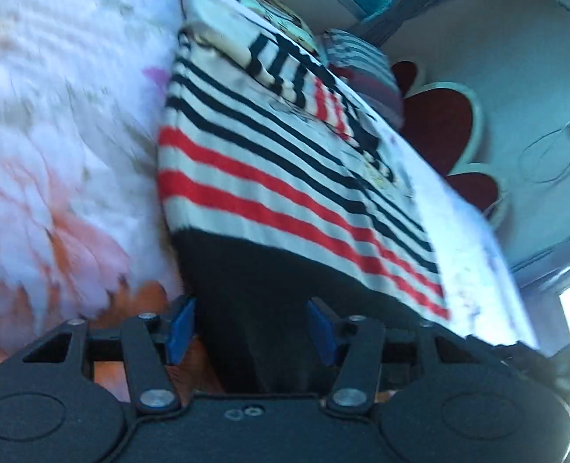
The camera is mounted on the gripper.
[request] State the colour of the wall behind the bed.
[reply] The wall looks blue-grey.
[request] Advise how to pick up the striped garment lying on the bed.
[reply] Pinch the fabric gently and lift.
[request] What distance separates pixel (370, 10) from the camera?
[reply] 1.80 m.
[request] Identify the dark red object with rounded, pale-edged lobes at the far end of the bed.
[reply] It is the headboard of the bed.
